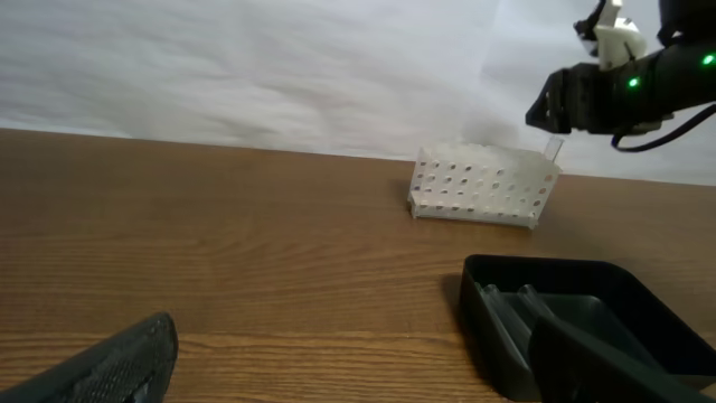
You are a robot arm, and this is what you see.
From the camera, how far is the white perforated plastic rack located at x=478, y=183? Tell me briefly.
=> I'd estimate 18.9 inches.
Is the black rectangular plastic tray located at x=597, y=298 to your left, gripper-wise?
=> Nope
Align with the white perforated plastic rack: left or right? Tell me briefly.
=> My answer: right.
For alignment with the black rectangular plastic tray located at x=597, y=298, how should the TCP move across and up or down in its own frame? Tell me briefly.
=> It's 10.2 inches right and 7.4 inches down.
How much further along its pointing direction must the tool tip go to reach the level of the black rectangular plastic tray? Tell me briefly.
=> 9.3 inches forward.
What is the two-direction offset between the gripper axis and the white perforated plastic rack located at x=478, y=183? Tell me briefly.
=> The gripper should go 6.2 inches right and 4.5 inches down.
